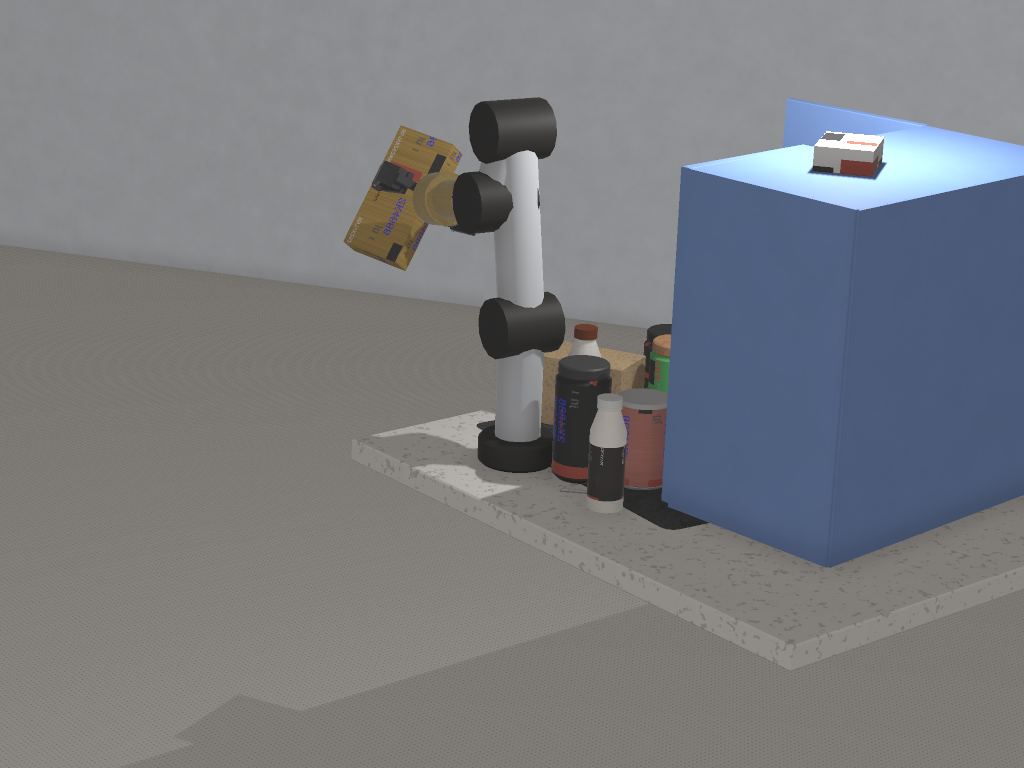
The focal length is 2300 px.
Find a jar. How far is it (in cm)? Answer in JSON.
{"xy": [576, 413], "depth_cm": 279.9}
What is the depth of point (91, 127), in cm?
610.9
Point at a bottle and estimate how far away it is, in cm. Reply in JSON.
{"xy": [607, 456], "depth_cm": 271.7}
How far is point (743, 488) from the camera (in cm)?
267.1
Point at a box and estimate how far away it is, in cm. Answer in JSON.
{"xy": [395, 213], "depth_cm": 306.6}
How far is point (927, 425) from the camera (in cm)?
266.6
